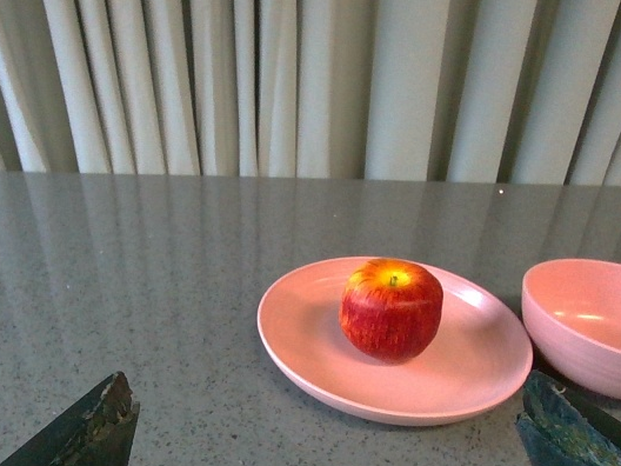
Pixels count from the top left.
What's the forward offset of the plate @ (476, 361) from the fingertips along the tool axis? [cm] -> 18.2 centimetres
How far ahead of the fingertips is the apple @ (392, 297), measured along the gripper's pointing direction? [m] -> 0.181 metres
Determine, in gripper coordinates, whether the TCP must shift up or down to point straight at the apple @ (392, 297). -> Down
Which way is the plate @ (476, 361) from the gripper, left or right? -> Right
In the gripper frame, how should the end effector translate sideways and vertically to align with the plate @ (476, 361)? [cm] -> 13.5 centimetres right; 14.8 centimetres down
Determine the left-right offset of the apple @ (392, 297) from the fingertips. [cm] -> 6.7 centimetres right
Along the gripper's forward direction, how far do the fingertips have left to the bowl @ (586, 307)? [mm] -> 238 millimetres
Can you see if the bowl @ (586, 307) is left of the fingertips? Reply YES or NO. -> NO
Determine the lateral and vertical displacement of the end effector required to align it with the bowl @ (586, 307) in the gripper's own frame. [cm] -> 24.3 centimetres right; 13.9 centimetres down
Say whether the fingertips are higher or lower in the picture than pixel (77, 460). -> Higher
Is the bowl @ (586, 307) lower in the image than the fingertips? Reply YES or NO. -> NO
